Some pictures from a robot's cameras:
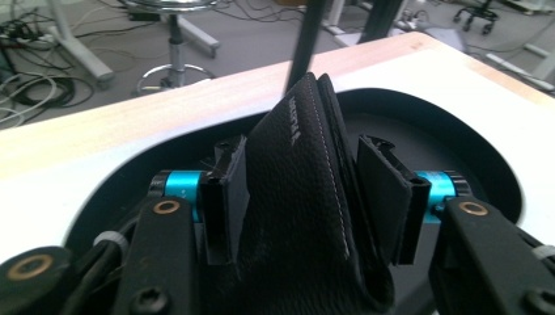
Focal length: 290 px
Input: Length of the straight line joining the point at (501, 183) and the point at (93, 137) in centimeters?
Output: 31.4
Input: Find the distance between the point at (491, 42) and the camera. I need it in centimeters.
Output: 245.6
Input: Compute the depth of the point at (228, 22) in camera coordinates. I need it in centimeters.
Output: 189.6
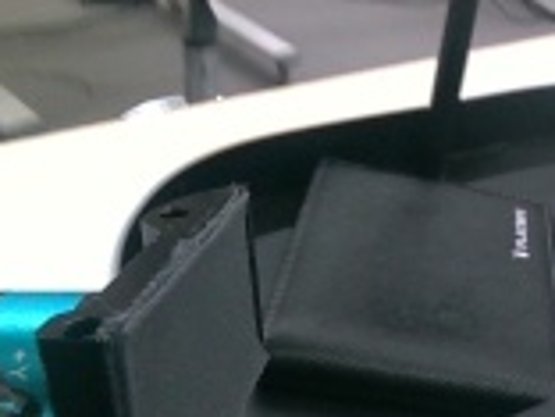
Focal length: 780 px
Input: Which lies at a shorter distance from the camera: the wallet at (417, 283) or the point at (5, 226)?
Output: wallet at (417, 283)
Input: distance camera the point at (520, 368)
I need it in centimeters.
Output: 23.1
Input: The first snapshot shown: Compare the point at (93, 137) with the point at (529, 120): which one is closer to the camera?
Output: point at (93, 137)
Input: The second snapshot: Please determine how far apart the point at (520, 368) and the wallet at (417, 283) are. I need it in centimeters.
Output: 4.7
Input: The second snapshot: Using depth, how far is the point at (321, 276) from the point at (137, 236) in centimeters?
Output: 5.9
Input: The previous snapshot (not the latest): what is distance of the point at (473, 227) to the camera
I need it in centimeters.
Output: 6.6
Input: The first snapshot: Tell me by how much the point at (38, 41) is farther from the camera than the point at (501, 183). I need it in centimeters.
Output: 111.0
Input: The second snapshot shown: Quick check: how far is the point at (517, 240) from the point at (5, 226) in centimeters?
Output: 18.8
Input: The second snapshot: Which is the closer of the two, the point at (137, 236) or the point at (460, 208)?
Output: point at (137, 236)
